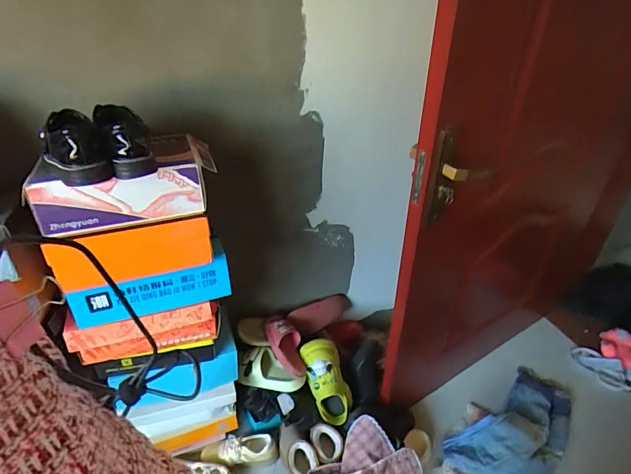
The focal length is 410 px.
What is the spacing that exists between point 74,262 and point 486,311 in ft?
4.039

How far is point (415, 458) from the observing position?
3.952 ft

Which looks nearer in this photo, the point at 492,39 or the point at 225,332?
the point at 492,39

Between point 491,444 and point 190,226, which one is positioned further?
point 491,444

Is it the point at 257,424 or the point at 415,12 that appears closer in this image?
the point at 415,12

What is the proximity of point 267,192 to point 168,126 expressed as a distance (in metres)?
0.415

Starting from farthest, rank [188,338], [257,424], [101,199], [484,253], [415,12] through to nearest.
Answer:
[257,424], [484,253], [188,338], [415,12], [101,199]

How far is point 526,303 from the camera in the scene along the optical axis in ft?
5.400

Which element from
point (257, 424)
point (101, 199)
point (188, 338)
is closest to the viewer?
point (101, 199)

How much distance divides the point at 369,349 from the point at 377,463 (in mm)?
361

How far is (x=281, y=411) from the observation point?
1.275m

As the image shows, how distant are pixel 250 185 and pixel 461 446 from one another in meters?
1.055

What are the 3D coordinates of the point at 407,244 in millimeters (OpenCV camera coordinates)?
(227, 19, 1004)

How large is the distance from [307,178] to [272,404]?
73.3 cm

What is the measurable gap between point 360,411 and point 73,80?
1434 mm

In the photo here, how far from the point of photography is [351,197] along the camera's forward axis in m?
1.340

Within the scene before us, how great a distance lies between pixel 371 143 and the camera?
4.069ft

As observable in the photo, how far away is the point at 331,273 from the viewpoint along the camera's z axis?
1447 millimetres

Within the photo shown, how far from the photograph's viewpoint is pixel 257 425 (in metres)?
1.327

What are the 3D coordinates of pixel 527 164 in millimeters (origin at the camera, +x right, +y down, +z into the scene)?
(516, -177, 986)

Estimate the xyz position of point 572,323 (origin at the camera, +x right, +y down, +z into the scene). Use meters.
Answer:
(1.109, 0.373, 1.746)

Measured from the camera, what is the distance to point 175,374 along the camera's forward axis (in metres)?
1.101

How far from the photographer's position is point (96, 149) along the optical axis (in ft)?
2.211
